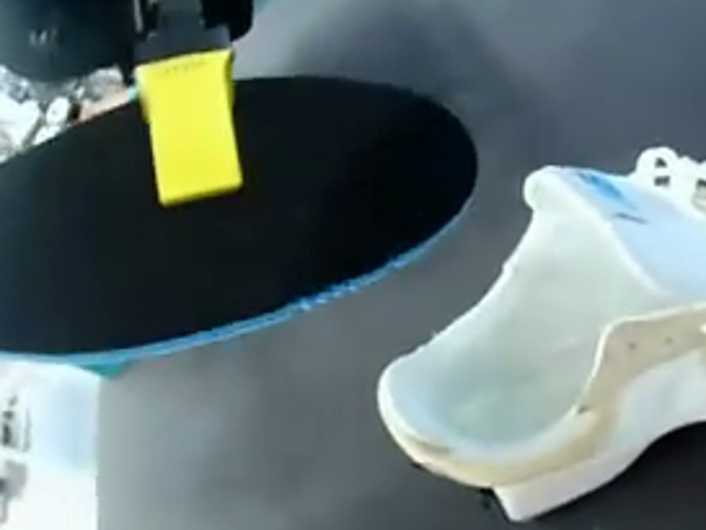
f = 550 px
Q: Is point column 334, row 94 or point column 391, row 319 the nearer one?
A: point column 334, row 94
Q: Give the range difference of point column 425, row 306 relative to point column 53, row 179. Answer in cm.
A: 26.0
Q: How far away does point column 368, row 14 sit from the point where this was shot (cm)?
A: 68.7
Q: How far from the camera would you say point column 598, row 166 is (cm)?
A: 35.1
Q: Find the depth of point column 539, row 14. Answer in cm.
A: 46.8
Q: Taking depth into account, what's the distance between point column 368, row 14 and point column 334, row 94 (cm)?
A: 60.3
